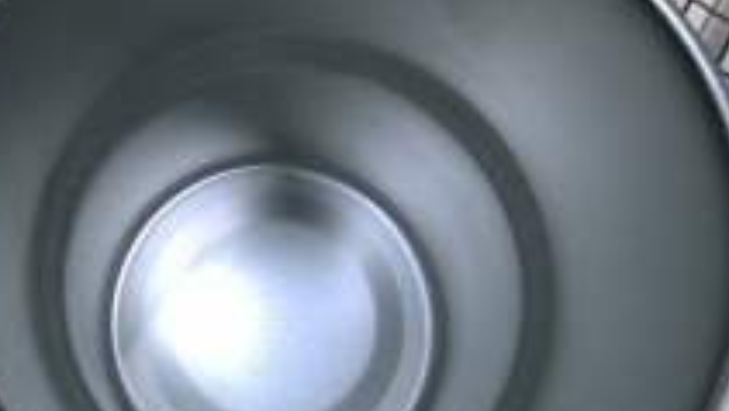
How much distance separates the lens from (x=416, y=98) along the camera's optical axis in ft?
0.324

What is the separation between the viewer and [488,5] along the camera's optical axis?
3.21 inches

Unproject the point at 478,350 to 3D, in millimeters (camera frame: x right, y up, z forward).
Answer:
(14, -18, 102)

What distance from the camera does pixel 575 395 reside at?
0.082 meters

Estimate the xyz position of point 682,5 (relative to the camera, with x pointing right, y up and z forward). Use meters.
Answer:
(0.079, 0.051, 0.199)

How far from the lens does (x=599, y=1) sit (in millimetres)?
73

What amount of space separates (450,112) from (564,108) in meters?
0.017

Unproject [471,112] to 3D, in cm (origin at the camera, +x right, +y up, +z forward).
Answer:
(1.3, 1.2, 9.5)

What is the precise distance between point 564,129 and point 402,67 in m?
0.022

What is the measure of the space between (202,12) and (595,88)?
4.3cm

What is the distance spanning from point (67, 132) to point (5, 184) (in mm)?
13

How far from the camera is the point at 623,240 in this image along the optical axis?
0.266 ft

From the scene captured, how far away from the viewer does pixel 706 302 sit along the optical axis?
0.072m

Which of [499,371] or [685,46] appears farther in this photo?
[499,371]

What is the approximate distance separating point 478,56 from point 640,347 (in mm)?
35

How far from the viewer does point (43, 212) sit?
0.263 feet

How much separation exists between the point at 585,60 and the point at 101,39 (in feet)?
0.163

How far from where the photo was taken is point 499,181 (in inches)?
3.83

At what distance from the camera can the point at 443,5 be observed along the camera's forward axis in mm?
85
